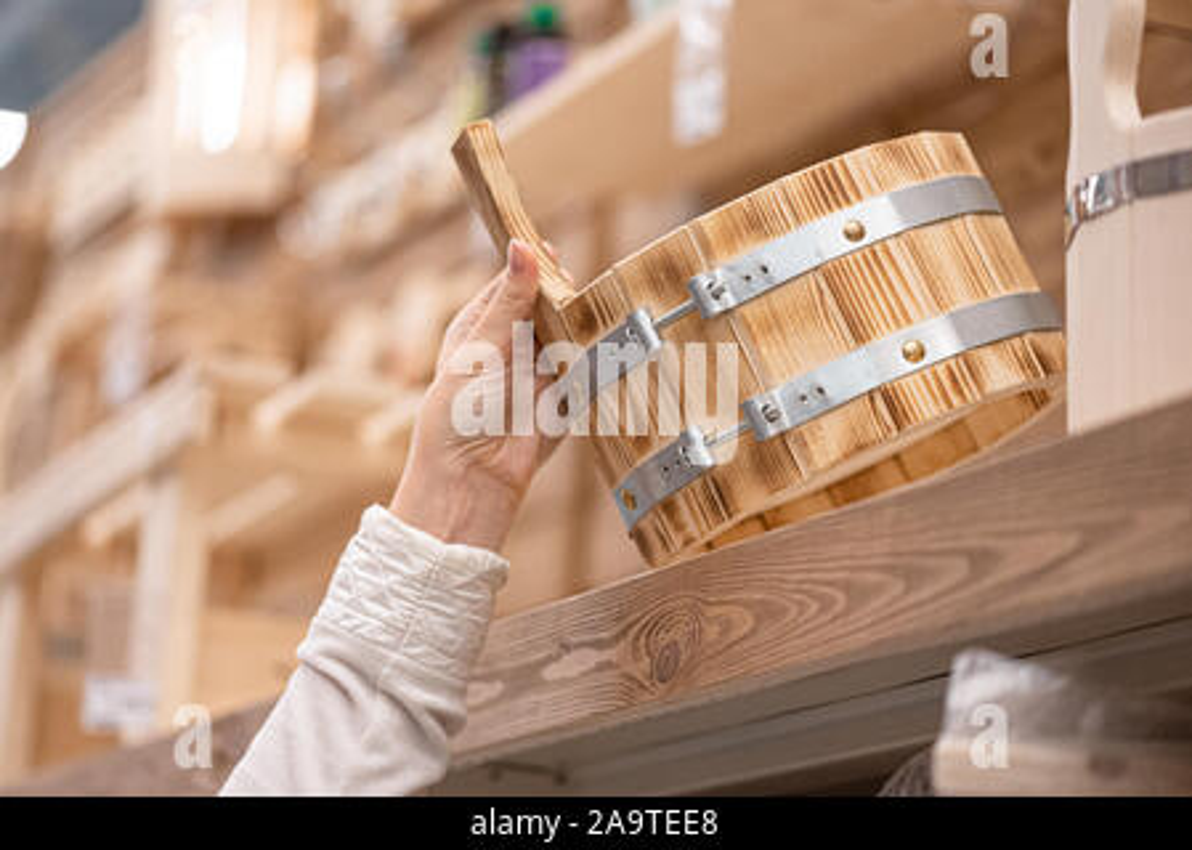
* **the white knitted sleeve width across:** 0.10 metres
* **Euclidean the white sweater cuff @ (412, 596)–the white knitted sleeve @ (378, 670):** 0.05 metres
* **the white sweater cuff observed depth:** 1.75 metres
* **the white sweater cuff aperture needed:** 0.09 metres
